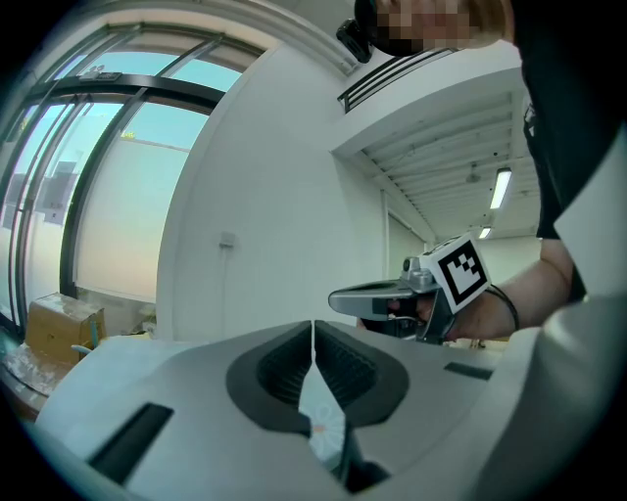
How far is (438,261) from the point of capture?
0.124 m

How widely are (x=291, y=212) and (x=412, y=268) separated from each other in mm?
1032

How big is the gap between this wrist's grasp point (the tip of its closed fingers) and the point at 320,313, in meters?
1.199

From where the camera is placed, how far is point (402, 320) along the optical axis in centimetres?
16.6

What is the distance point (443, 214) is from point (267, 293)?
403.3 centimetres

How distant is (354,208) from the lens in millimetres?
1592

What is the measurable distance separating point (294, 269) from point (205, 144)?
1.102 m

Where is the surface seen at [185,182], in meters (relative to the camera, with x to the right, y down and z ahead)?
(-0.768, -0.400, 0.681)

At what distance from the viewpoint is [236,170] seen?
88.4cm

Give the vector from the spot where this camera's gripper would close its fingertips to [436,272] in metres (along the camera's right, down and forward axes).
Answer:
(0.118, -0.029, 0.015)

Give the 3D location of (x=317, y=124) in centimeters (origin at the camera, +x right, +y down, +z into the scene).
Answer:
(5.0, -142.3, 140.0)

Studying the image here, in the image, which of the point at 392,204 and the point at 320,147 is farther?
the point at 392,204

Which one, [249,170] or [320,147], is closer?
[249,170]

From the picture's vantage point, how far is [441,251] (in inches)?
4.84

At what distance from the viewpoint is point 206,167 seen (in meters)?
0.763

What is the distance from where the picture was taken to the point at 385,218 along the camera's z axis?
200.9 centimetres

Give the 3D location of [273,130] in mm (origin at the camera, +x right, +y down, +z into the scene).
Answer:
(-347, -1037, 1070)

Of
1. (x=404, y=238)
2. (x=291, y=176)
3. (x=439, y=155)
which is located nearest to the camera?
(x=291, y=176)

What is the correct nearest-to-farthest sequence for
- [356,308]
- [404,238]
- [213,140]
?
[356,308] < [213,140] < [404,238]

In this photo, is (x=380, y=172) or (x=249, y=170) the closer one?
(x=249, y=170)

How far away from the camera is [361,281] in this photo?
5.124ft

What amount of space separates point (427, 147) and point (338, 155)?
1.156 m

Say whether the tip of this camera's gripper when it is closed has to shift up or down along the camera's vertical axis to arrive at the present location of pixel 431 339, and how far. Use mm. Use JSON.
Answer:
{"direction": "down", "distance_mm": 54}

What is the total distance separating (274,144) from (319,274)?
1.169 meters

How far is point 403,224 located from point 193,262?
3392 mm

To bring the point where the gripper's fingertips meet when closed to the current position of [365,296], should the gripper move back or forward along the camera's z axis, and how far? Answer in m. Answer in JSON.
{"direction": "forward", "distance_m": 0.058}

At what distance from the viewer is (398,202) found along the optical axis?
7.818 feet
